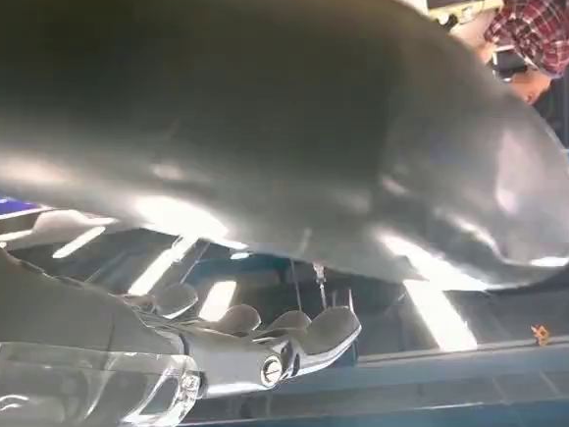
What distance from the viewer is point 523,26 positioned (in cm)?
191.1

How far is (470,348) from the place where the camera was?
2444mm

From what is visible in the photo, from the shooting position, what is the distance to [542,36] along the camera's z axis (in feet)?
6.218

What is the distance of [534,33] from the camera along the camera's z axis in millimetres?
1901
